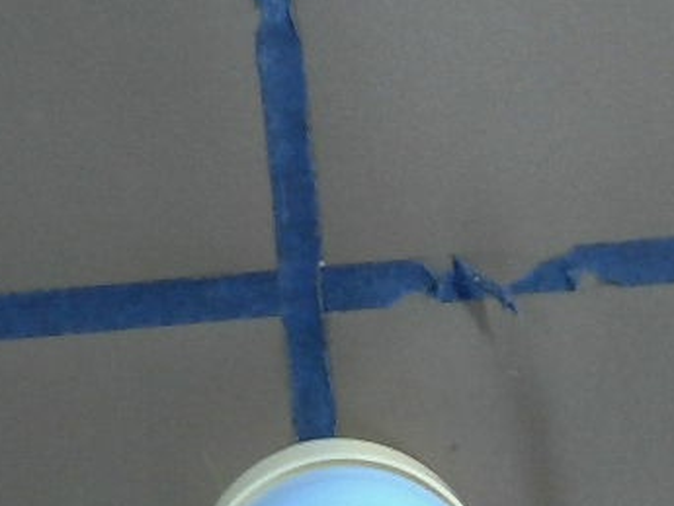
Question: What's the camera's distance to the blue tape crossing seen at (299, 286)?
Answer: I'd say 19.7 cm.

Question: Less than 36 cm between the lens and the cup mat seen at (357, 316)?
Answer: I can't see the cup mat here.

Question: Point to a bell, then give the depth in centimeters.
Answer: There isn't a bell in this view.

